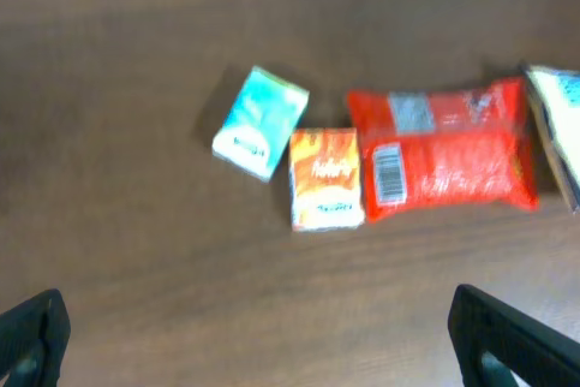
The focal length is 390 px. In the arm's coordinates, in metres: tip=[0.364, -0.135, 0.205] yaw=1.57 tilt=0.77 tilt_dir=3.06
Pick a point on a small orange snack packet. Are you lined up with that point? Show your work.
Small orange snack packet: at (326, 188)
Where the gripper would land if lowered vertically: (237, 299)
Error right in the picture ≈ 0.065 m
Error up in the picture ≈ 0.082 m
Picture right, in the arm's axes = (cos(yaw), sin(yaw)) = (cos(1.57), sin(1.57)) = (0.001, 1.000)
Picture up, in the arm's axes = (-sin(yaw), cos(yaw)) = (-1.000, 0.001)
Move = error right × picture right + error up × picture up = 0.065 × (0.001, 1.000) + 0.082 × (-1.000, 0.001) = (-0.082, 0.065) m
Goal = tip + move = (0.364, -0.135) + (-0.082, 0.065) = (0.282, -0.070) m
Length of the move = √((-0.082)² + 0.065²) = 0.105 m
Lined up (within 0.02 m)? 0.105 ≥ 0.02, so no
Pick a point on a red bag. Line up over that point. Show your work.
Red bag: at (443, 140)
Where the gripper would land if lowered vertically: (237, 299)
Error right in the picture ≈ 0.160 m
Error up in the picture ≈ 0.122 m
Picture right, in the arm's axes = (cos(yaw), sin(yaw)) = (cos(1.57), sin(1.57)) = (0.001, 1.000)
Picture up, in the arm's axes = (-sin(yaw), cos(yaw)) = (-1.000, 0.001)
Move = error right × picture right + error up × picture up = 0.160 × (0.001, 1.000) + 0.122 × (-1.000, 0.001) = (-0.122, 0.160) m
Goal = tip + move = (0.364, -0.135) + (-0.122, 0.160) = (0.242, 0.025) m
Length of the move = √((-0.122)² + 0.160²) = 0.201 m
Lined up already (within 0.02 m)? 0.201 ≥ 0.02, so no
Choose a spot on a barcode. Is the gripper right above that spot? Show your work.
Barcode: at (387, 156)
Where the gripper would land if lowered vertically: (237, 299)
Error right in the picture ≈ 0.113 m
Error up in the picture ≈ 0.107 m
Picture right, in the arm's axes = (cos(yaw), sin(yaw)) = (cos(1.57), sin(1.57)) = (0.001, 1.000)
Picture up, in the arm's axes = (-sin(yaw), cos(yaw)) = (-1.000, 0.001)
Move = error right × picture right + error up × picture up = 0.113 × (0.001, 1.000) + 0.107 × (-1.000, 0.001) = (-0.107, 0.113) m
Goal = tip + move = (0.364, -0.135) + (-0.107, 0.113) = (0.257, -0.022) m
Length of the move = √((-0.107)² + 0.113²) = 0.156 m
Lined up (within 0.02 m)? 0.156 ≥ 0.02, so no
